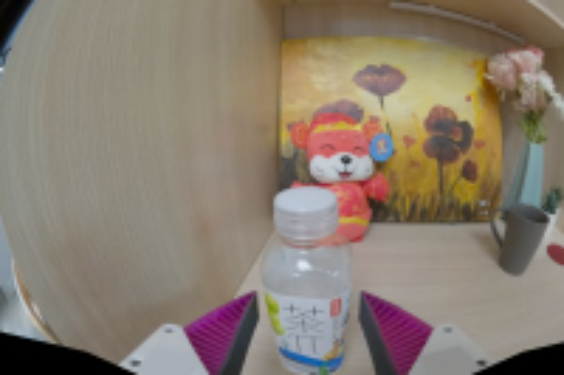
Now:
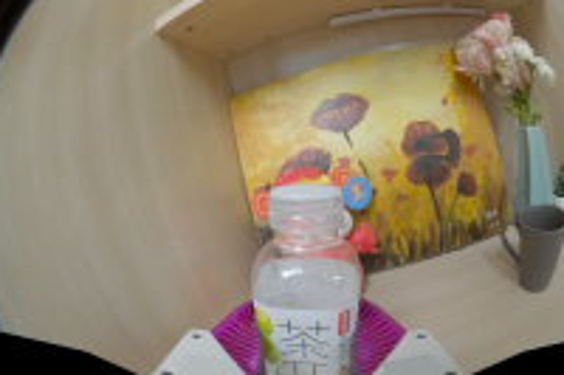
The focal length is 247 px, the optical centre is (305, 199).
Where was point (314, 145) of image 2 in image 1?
[351, 99]
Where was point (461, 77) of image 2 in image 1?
[487, 84]
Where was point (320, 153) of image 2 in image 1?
[354, 107]
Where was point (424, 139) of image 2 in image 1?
[444, 122]
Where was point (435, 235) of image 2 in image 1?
[434, 204]
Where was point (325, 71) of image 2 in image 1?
[375, 42]
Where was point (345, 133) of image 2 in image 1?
[380, 97]
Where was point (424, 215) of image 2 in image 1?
[429, 184]
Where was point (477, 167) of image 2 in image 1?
[482, 160]
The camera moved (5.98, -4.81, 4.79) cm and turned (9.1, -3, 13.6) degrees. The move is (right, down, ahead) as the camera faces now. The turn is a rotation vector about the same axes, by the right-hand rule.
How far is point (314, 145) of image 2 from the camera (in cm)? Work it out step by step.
In image 1: (351, 99)
Lens distortion: too large to triangulate
Depth ≈ 43.5 cm
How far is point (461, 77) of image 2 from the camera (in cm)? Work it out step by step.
In image 1: (487, 84)
Lens distortion: too large to triangulate
Depth ≈ 36.6 cm
